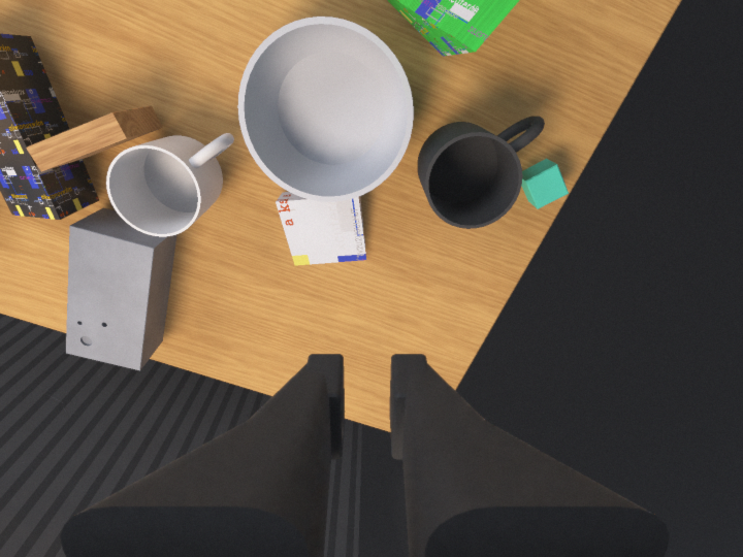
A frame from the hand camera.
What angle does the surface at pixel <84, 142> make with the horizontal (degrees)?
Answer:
0 deg.
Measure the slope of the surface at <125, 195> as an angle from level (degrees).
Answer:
89 deg.
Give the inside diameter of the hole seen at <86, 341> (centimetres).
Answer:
1.2 cm.
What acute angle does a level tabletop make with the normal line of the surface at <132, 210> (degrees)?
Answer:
1 deg.
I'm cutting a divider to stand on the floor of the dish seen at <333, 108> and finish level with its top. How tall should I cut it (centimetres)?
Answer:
5.3 cm.
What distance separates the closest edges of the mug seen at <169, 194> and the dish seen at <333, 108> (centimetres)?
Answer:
1.6 cm.
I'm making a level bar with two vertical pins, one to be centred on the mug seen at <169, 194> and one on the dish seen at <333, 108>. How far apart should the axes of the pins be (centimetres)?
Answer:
16.1 cm.
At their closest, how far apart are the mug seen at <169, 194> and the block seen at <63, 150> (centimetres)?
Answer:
0.7 cm.
